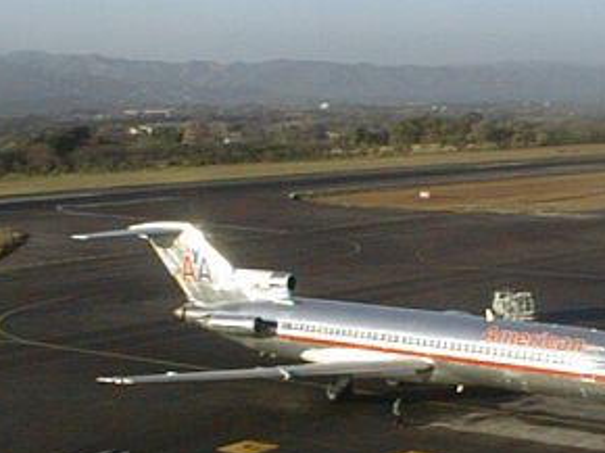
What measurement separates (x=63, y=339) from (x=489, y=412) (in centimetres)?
2669

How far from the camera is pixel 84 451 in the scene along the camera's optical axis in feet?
152

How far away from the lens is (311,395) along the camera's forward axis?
2103 inches

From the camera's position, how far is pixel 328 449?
45.4 meters

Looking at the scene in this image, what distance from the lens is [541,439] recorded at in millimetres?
45762

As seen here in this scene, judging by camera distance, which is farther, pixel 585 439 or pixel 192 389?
pixel 192 389

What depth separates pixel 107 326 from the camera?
235ft

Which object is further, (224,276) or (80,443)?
(224,276)

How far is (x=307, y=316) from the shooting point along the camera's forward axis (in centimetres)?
5351

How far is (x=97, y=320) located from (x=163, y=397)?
2028 cm

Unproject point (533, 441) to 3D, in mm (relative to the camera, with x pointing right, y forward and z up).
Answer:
(7994, 45506, -7460)

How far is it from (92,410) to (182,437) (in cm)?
628

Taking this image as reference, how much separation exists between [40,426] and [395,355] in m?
13.5

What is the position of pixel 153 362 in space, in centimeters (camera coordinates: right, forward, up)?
(-680, 6134, -622)

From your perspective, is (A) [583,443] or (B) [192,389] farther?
(B) [192,389]

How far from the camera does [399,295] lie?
260 feet

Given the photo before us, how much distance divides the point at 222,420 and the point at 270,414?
190 centimetres

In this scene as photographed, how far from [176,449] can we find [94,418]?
633 centimetres

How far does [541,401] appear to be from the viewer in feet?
169

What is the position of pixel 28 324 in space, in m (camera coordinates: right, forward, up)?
(-14.75, 73.15, -5.34)

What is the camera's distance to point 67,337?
226 feet
